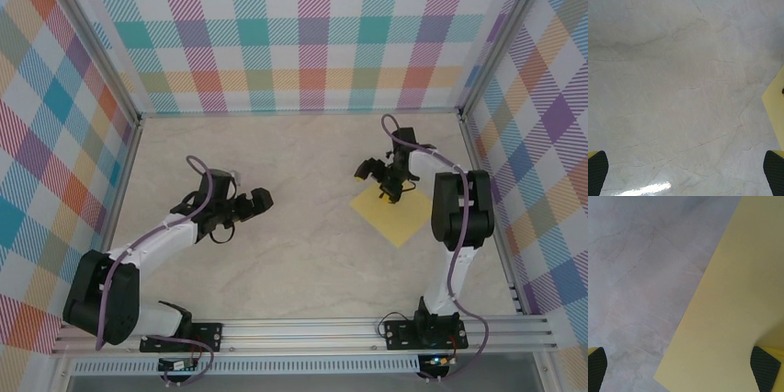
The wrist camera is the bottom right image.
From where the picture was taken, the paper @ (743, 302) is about 87 millimetres away.
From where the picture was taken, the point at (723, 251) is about 81 millimetres away.
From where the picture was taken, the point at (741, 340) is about 96 millimetres away.
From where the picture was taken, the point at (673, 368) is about 133 millimetres away.
